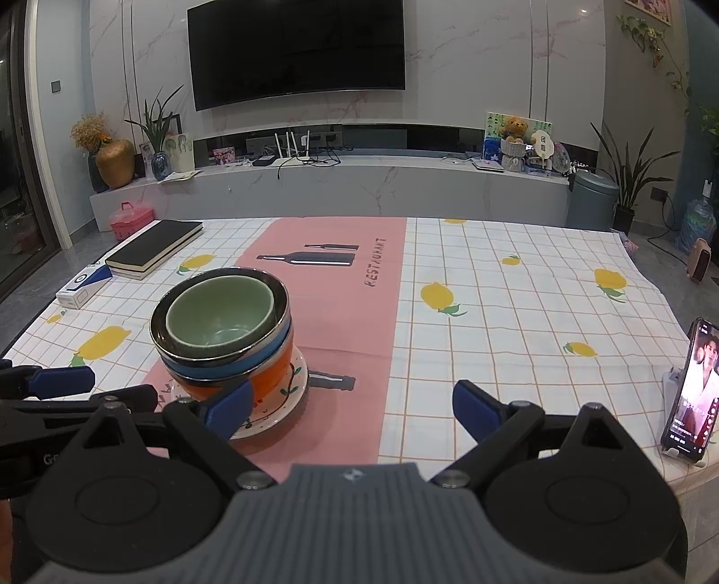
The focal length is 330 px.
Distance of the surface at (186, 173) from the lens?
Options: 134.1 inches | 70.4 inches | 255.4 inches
70.4 inches
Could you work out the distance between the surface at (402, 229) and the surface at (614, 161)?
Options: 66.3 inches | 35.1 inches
66.3 inches
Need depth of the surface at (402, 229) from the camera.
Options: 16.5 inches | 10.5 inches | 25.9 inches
25.9 inches
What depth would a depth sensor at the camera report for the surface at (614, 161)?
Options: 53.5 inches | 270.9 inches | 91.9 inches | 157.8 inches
53.5 inches
